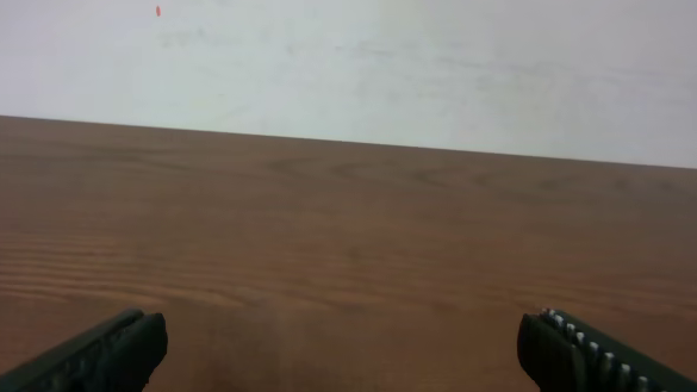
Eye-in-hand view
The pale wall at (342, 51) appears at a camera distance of 55.8 centimeters.
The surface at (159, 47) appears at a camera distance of 53.5 centimeters.
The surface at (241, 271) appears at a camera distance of 35.1 centimeters.
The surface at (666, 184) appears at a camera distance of 64.1 centimeters.
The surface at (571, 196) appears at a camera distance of 56.4 centimeters.
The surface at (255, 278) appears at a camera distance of 34.6 centimeters.
